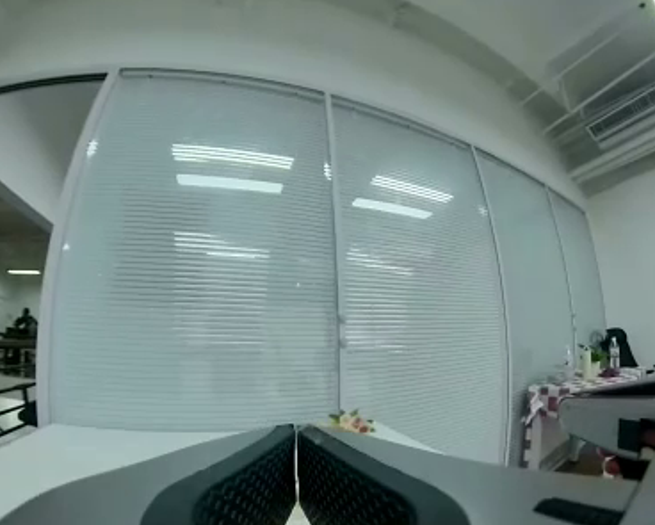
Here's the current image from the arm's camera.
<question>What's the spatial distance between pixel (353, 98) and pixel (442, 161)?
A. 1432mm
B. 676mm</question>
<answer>B</answer>
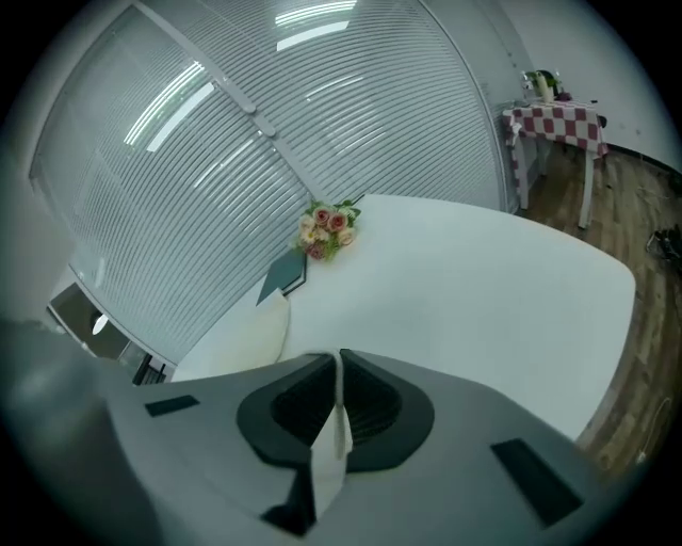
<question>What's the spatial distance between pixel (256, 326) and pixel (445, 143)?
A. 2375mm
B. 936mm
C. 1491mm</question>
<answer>B</answer>
